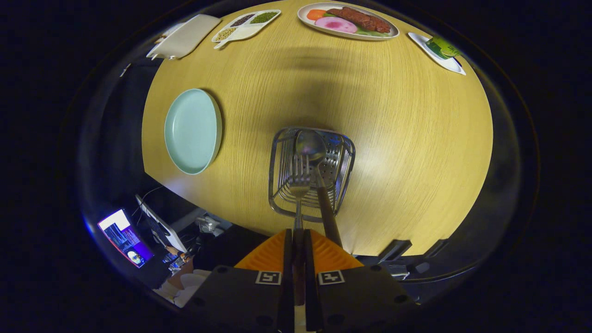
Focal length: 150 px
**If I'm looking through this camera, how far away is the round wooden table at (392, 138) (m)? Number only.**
0.194

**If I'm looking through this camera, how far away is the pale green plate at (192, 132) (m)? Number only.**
0.270

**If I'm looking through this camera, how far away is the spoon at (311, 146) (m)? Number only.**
0.203

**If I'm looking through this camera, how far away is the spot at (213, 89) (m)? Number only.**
0.234

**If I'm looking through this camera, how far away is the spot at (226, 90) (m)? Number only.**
0.230

